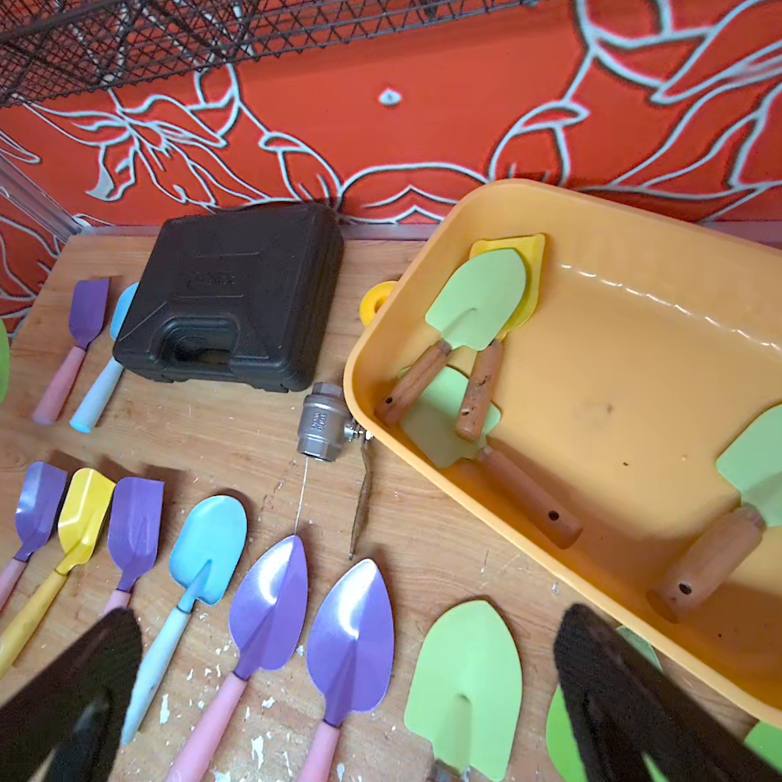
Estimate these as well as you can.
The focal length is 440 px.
How far must the fingertips go to be at the shovel seen at 212,535? Round it. 37 cm
Say whether the brown handle seen at 729,541 is less than 70 cm from the pincer tips. Yes
Find the left/right offset of the shallow yellow-orange plastic storage box seen at 685,327 relative to the tips of the gripper. Round it. 27 cm to the right
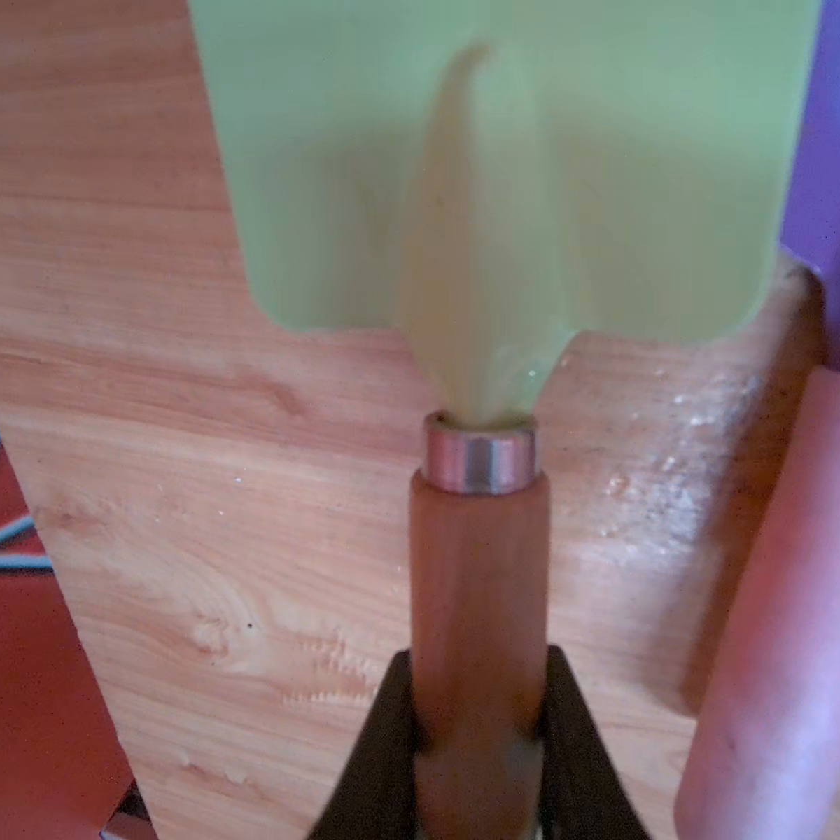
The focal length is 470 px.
How far must the fingertips go to be at the handle seen at 806,617? Round it. 6 cm
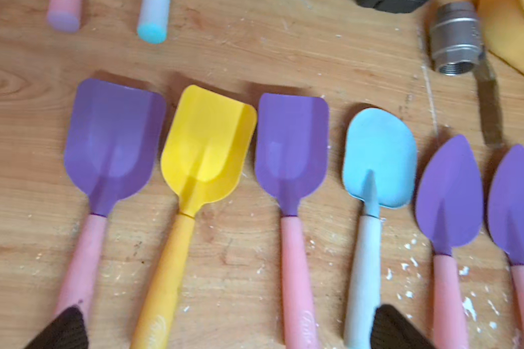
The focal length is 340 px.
How far must the fingertips go to be at the yellow scoop seen at 212,130? Round it. 21 cm
